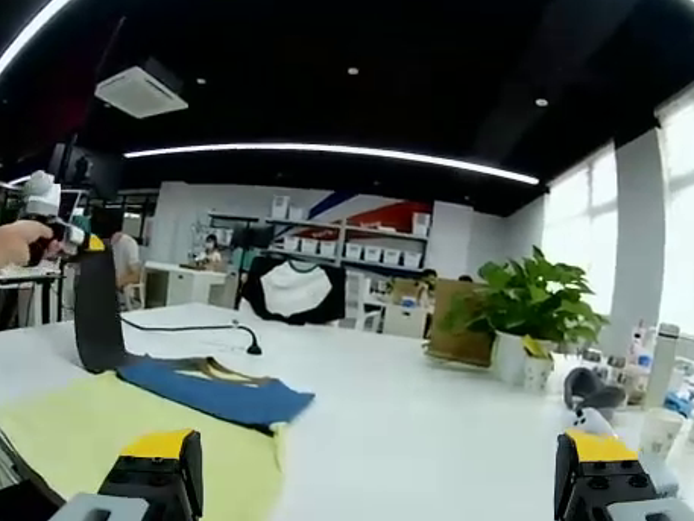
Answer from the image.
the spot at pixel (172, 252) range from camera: 5.64m
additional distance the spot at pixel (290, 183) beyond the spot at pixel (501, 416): 5.24m
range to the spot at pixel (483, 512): 0.22m
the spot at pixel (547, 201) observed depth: 3.78m
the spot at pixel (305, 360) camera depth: 0.74m
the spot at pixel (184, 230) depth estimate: 5.71m
